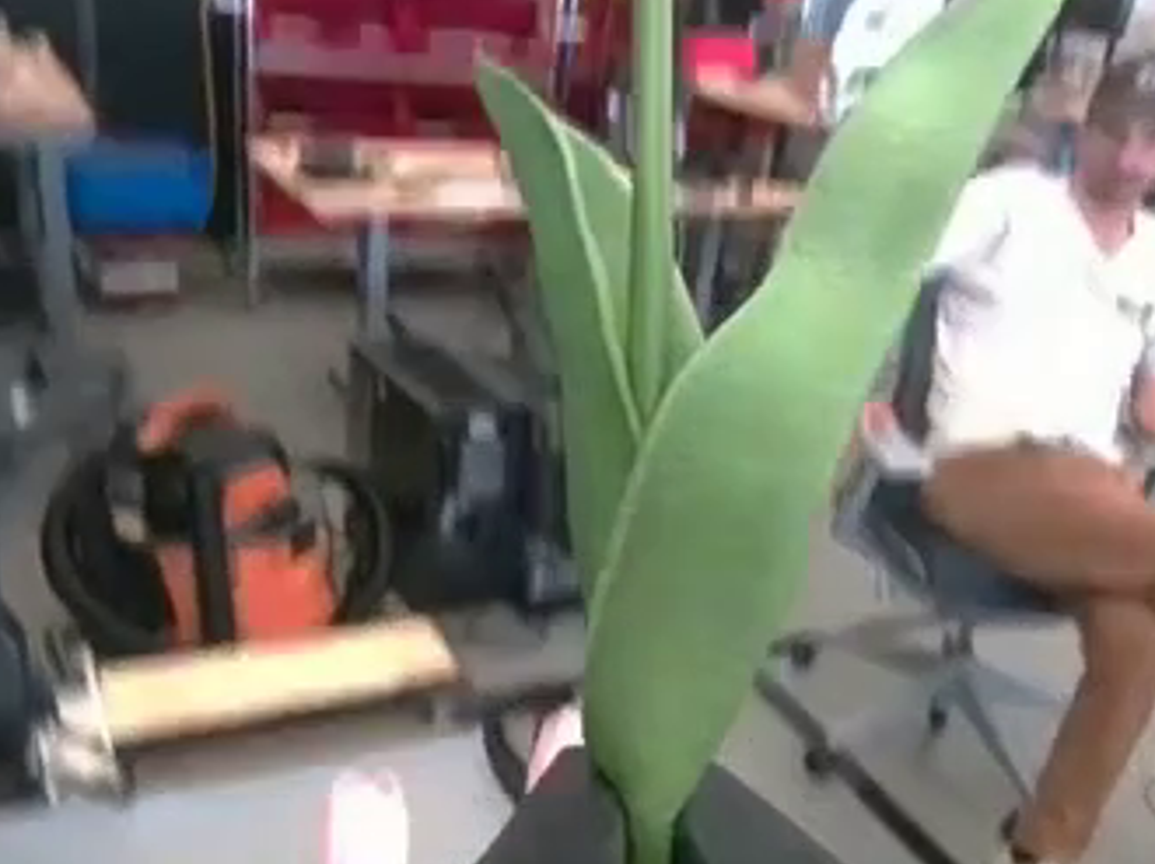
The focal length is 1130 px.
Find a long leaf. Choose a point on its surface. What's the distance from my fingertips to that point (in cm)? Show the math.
Where the fingertips would meet: pixel (643, 783), depth ≈ 10.9 cm
Long leaf: pixel (719, 519), depth ≈ 9.1 cm
Ahead = object depth − fingertip depth = 9.1 − 10.9 = -1.8 cm
Right of the fingertips ≈ 0.4 cm
Down from the fingertips ≈ -2.4 cm
Straight-line distance = √(ahead² + right² + down²) = √((-1.8)² + 0.4² + (-2.4)²) = 3.0 cm
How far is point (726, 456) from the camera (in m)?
0.091
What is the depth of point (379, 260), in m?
3.256
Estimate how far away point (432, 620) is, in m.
2.609
